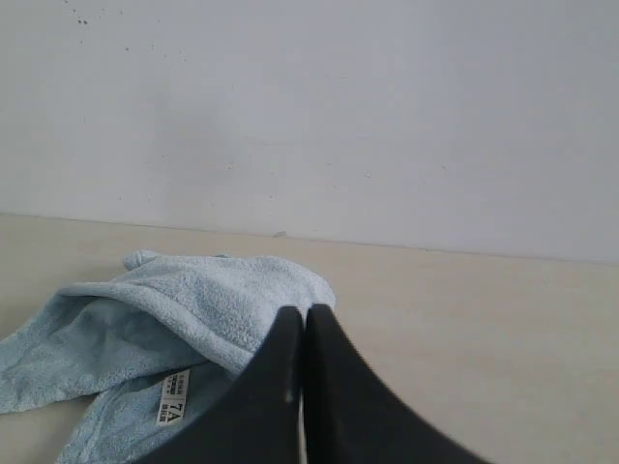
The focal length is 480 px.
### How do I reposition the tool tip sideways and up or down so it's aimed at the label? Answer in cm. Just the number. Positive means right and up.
-11.2, -22.2

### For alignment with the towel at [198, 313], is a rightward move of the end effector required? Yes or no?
no

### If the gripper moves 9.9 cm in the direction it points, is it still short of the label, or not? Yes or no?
yes

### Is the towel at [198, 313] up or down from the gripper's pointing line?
down

